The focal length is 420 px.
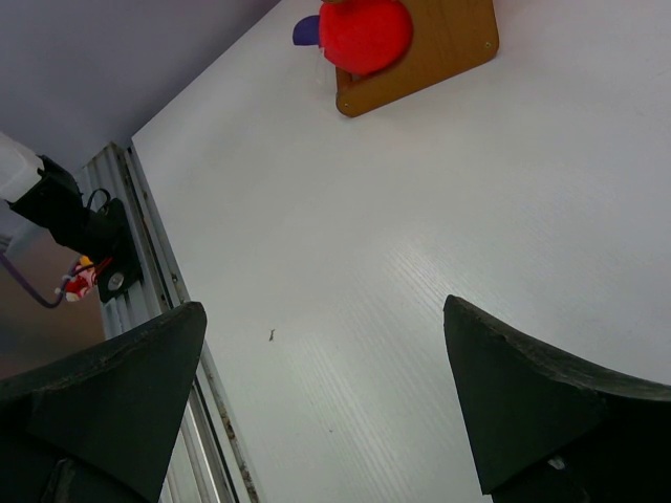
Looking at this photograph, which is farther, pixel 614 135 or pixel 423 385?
pixel 614 135

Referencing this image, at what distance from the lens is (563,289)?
31.1 cm

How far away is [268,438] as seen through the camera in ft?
1.198

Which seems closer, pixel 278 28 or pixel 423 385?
pixel 423 385

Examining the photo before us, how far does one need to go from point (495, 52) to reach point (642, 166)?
199 mm

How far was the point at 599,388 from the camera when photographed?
0.222ft

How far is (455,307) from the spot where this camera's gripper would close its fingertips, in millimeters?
46

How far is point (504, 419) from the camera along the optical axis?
0.094 metres

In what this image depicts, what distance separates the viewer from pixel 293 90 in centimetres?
59.9

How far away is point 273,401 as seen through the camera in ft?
1.247

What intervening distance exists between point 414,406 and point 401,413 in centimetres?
1.2

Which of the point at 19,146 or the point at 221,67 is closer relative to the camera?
the point at 19,146

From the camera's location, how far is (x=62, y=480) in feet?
0.240

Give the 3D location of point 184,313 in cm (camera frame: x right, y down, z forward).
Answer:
(-4.8, 1.9, 13.0)

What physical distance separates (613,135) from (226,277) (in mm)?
408

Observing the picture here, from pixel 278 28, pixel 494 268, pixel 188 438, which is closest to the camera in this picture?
pixel 494 268

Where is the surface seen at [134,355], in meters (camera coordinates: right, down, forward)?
(-0.048, 0.024, 0.098)

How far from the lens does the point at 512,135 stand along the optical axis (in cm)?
39.5

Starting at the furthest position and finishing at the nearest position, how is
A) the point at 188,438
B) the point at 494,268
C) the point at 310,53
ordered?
the point at 310,53, the point at 188,438, the point at 494,268

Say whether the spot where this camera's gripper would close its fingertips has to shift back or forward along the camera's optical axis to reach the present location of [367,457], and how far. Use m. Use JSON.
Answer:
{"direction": "forward", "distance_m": 0.171}

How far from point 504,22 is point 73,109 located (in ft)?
2.365

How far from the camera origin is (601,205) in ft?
1.072

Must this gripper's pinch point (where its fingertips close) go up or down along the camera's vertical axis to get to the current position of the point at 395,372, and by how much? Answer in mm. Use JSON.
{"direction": "down", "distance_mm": 78}

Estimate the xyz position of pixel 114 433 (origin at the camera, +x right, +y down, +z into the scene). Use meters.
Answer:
(-0.049, 0.039, 0.090)

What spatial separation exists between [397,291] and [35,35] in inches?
28.14

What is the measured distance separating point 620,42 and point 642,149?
5.13 inches

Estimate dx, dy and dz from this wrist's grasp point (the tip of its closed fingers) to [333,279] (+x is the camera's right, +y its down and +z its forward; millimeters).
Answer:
(1, 5, 263)
